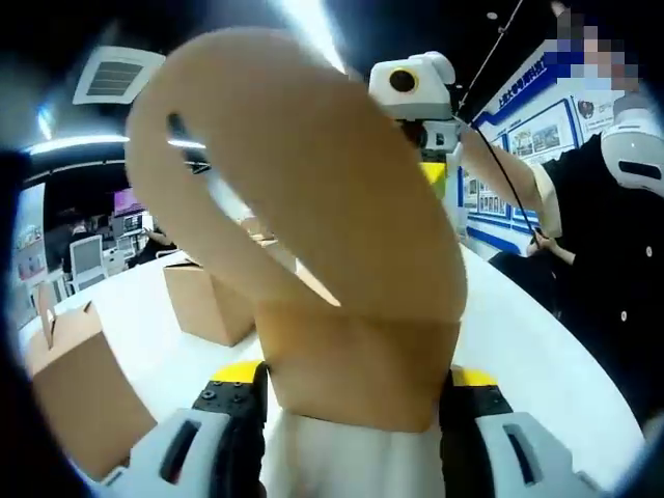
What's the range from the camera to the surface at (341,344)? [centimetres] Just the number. 9.0
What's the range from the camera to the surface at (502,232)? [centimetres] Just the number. 214.1
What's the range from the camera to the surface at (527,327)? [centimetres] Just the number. 18.8
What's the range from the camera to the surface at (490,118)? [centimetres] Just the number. 186.9
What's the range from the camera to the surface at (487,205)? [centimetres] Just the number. 255.0
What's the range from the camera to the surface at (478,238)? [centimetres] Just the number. 285.9
